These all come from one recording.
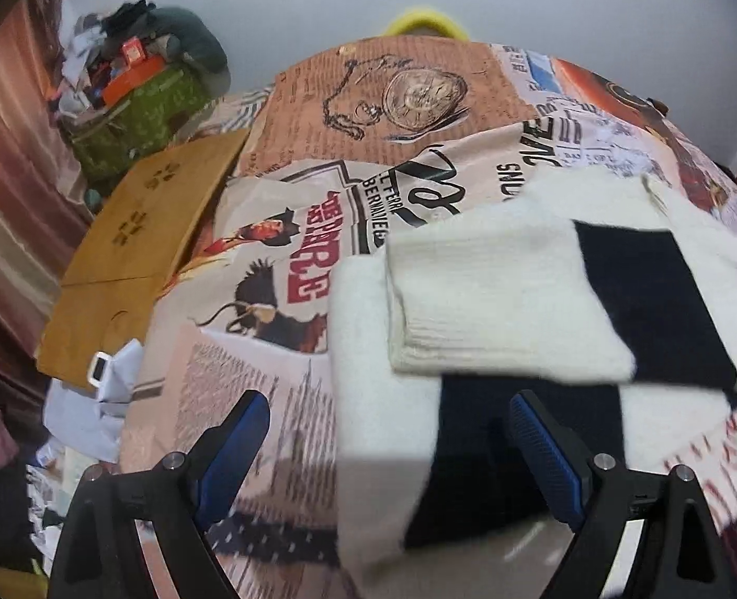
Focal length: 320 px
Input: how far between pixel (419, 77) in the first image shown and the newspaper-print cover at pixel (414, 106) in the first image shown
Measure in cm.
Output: 6.6 cm
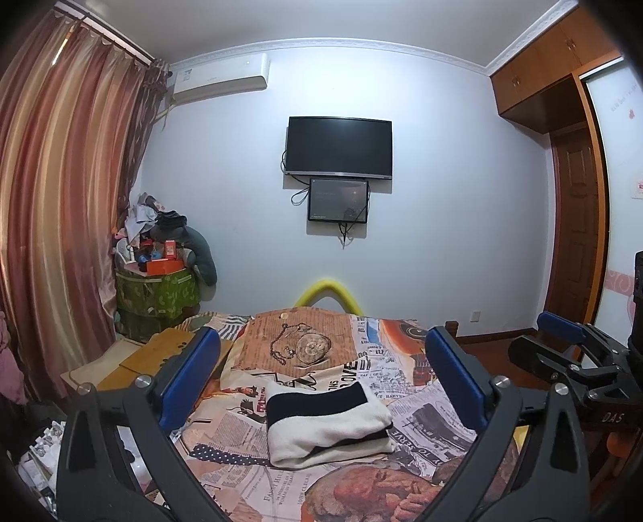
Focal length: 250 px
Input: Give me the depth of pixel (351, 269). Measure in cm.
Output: 174.4 cm
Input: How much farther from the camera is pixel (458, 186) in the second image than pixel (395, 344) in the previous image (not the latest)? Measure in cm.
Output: 147.0 cm
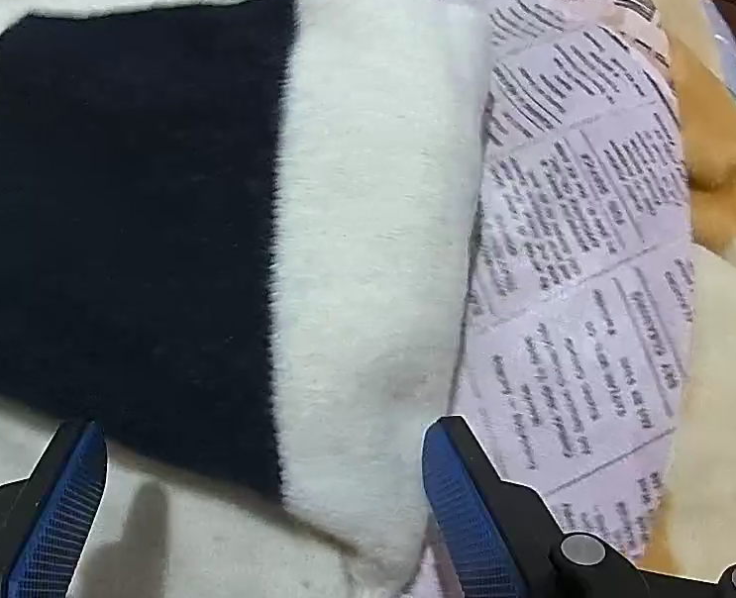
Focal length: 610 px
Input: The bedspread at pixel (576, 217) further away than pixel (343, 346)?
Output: yes
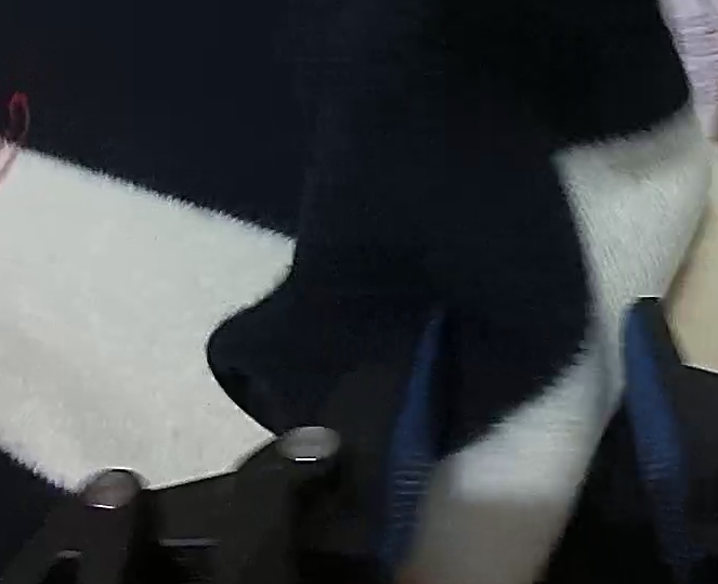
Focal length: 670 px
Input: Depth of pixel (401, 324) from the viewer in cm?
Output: 11.6 cm
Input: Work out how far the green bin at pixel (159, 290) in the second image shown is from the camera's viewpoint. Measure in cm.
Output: 133.5 cm
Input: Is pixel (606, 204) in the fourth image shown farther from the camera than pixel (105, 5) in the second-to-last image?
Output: no
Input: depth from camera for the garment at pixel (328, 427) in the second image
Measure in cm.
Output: 34.0 cm
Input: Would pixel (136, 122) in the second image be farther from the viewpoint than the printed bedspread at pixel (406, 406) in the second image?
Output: yes
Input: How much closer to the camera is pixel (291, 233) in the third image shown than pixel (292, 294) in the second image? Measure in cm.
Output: 164.6 cm
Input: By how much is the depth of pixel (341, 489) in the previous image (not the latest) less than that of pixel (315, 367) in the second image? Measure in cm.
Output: 61.8 cm
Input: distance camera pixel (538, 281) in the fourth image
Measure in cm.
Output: 11.6 cm
